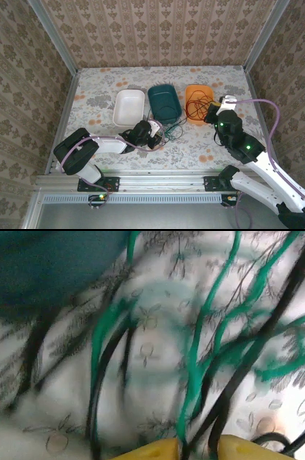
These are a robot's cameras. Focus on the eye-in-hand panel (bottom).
Operator question: how far should I jog the arm left/right and up/down to center on the teal tray at (45,238)? Report lengths in cm. Answer in JSON. Positive means right and up.
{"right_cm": -4, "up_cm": 7}

